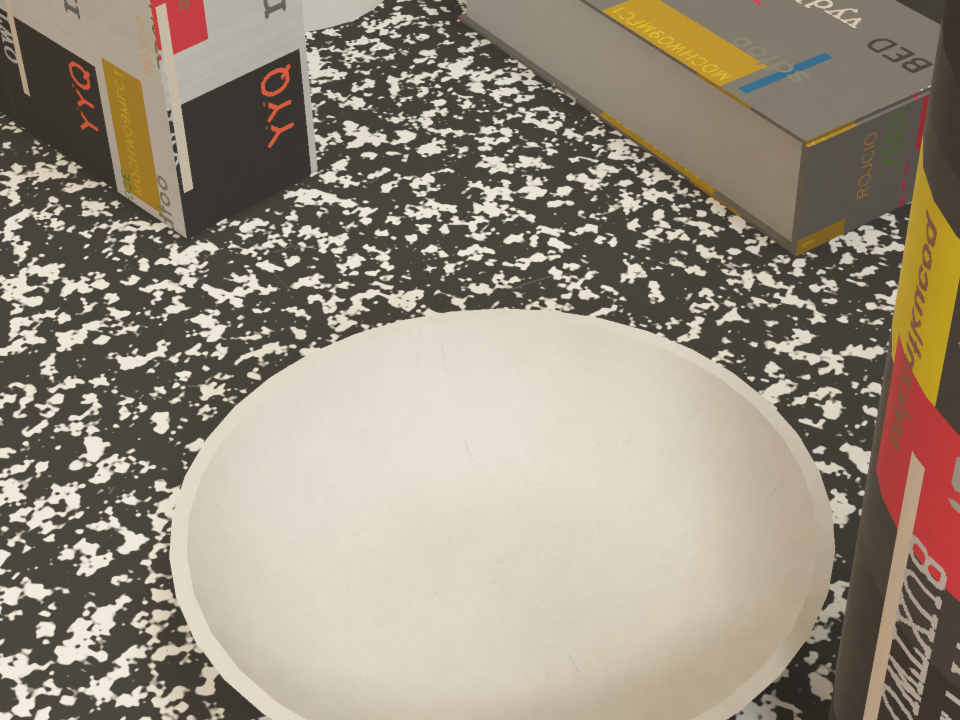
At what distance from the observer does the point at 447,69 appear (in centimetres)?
48.0

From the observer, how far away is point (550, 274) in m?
0.41

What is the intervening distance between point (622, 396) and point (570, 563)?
3.8 cm

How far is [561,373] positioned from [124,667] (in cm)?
10.2

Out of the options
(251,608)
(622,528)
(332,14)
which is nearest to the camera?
(251,608)

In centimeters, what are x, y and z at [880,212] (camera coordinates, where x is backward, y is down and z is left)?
(-42.3, -3.5, -9.5)

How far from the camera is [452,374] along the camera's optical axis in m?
0.36

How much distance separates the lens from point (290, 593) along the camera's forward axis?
1.066 ft

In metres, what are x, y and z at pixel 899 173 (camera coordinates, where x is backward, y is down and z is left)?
(-0.419, -0.044, -0.099)

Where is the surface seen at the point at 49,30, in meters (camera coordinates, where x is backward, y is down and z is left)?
(-0.423, -0.078, 0.102)

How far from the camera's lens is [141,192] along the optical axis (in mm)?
428

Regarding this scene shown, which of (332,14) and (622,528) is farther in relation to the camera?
(332,14)

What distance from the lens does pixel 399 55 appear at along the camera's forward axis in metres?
0.49

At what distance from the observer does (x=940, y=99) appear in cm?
19.2

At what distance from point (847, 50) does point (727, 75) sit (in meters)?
0.03

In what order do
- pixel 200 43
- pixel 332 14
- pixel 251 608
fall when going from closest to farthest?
pixel 251 608, pixel 200 43, pixel 332 14

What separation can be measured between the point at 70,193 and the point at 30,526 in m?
0.12

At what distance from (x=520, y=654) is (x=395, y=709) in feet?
0.08

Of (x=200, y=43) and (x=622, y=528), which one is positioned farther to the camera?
(x=200, y=43)

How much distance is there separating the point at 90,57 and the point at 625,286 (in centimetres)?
13.5

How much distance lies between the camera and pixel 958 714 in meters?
0.22

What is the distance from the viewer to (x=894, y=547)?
8.77 inches

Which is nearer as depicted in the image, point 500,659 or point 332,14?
point 500,659
